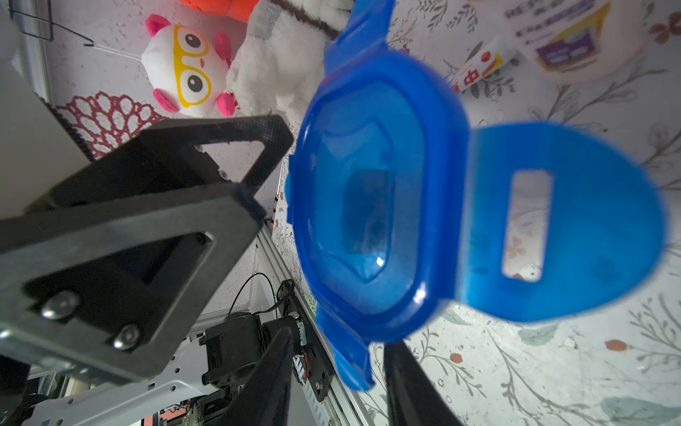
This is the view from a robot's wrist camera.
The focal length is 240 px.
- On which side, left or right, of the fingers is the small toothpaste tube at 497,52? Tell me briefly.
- Going by the photo, right.
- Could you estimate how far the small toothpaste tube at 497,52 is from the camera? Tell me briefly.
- About 161 millimeters.
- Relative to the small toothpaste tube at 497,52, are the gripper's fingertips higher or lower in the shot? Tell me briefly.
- In the shot, the gripper's fingertips appear lower than the small toothpaste tube at 497,52.
